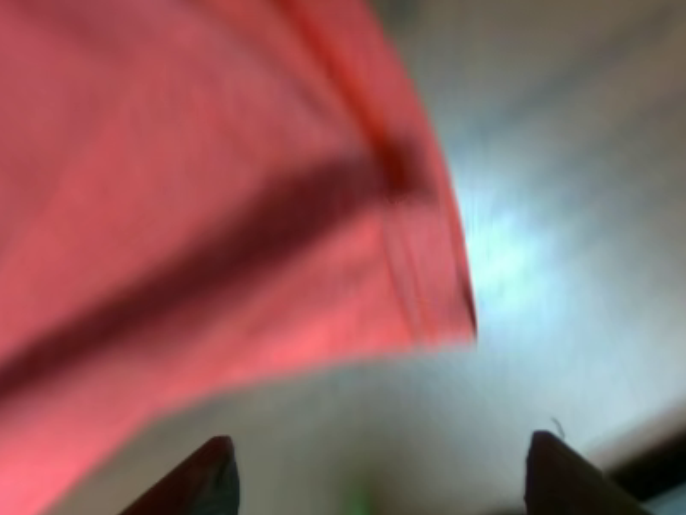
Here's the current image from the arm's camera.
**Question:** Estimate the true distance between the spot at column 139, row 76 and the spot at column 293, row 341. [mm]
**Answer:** Roughly 94 millimeters.

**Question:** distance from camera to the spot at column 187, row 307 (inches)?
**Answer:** Roughly 7.1 inches.

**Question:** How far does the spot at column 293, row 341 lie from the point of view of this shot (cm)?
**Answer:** Roughly 18.9 centimeters.

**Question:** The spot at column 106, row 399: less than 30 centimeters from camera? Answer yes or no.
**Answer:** Yes.

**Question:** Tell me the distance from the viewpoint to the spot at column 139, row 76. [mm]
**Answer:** Roughly 142 millimeters.

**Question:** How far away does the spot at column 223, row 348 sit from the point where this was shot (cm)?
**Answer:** Roughly 19.0 centimeters.

